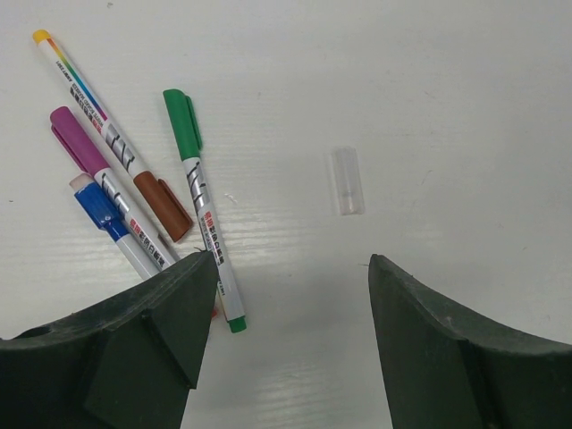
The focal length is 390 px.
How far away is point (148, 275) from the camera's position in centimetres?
20.9

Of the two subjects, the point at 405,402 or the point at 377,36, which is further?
the point at 377,36

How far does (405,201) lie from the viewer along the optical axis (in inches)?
9.41

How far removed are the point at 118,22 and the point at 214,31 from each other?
0.056m

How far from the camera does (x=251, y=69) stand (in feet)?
0.789

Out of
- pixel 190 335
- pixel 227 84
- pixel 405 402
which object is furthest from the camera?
pixel 227 84

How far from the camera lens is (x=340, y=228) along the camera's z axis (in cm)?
23.2

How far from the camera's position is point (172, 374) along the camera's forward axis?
0.104m

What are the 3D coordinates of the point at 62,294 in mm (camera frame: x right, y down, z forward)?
(-119, 43, 210)

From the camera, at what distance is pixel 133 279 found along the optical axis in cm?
21.5

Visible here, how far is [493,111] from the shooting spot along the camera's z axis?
25.5 centimetres

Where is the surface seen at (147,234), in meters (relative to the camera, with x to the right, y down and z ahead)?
(-0.073, 0.011, 0.210)

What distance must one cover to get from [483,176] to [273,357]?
0.174 m

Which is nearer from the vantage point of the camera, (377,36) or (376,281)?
(376,281)

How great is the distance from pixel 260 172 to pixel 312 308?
85mm

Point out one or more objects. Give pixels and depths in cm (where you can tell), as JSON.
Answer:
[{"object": "brown cap", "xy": [162, 204], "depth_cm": 21.3}, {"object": "purple cap", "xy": [75, 138], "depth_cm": 21.3}, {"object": "clear cap", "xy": [349, 181]}, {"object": "blue cap", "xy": [96, 204], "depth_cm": 20.8}, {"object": "green cap", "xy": [181, 121], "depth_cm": 22.1}]

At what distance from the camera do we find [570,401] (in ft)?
0.126

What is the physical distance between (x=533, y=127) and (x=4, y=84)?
329 mm
